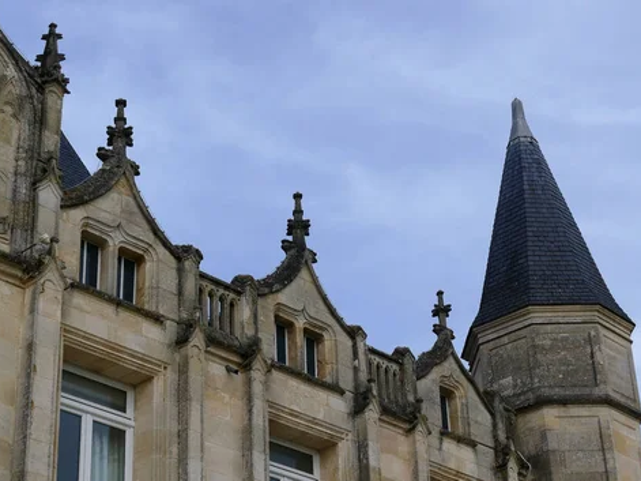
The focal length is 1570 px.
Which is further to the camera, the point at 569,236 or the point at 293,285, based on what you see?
the point at 569,236

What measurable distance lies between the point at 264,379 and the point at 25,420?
3827 millimetres

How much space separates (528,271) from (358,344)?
448cm

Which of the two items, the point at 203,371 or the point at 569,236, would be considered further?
the point at 569,236

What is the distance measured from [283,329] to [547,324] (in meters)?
5.08

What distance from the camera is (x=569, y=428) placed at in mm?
22598

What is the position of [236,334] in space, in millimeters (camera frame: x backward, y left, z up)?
(-19145, 1030, -1147)

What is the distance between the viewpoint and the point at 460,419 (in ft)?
71.8

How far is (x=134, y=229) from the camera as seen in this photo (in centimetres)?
1874

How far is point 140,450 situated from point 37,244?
8.44 feet

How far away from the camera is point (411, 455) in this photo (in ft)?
66.6

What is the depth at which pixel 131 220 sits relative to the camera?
18.8 m

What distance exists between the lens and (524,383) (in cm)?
2314

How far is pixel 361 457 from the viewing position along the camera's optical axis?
64.5 ft

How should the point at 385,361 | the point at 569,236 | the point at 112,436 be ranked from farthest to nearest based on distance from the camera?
the point at 569,236 > the point at 385,361 > the point at 112,436

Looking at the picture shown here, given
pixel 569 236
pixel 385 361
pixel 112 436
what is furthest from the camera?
pixel 569 236

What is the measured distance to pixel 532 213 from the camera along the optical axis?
25445mm

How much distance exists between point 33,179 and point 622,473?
9674 mm

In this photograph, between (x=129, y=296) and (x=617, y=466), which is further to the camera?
(x=617, y=466)

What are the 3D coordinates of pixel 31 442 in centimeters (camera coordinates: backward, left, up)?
(-1572, 289, -202)

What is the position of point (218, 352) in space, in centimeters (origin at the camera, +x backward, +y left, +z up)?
(-1859, 121, -132)

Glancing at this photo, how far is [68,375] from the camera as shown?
57.4 feet

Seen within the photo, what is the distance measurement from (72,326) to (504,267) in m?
9.59
